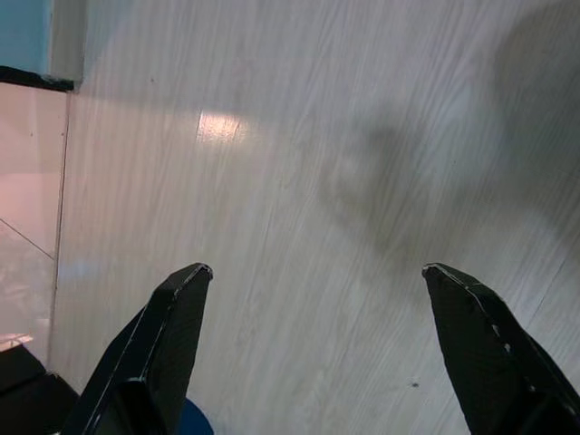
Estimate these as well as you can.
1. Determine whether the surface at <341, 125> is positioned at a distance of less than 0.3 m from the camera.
No.
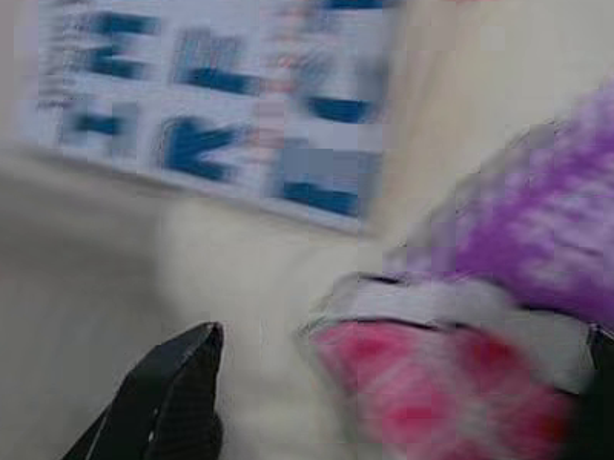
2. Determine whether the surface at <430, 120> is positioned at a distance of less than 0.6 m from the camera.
Yes.
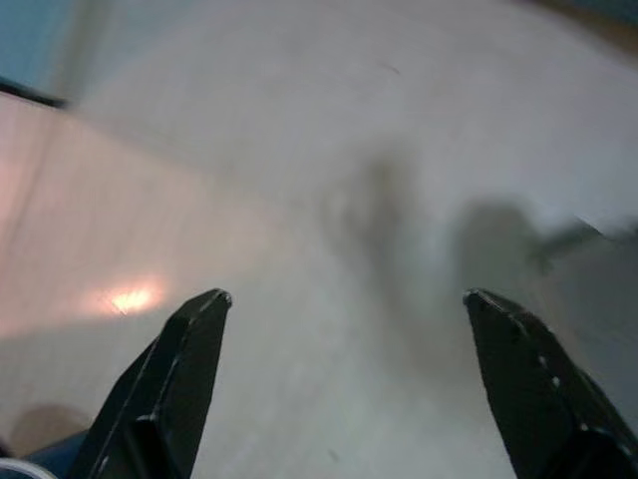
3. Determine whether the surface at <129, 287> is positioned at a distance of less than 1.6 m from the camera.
Yes.
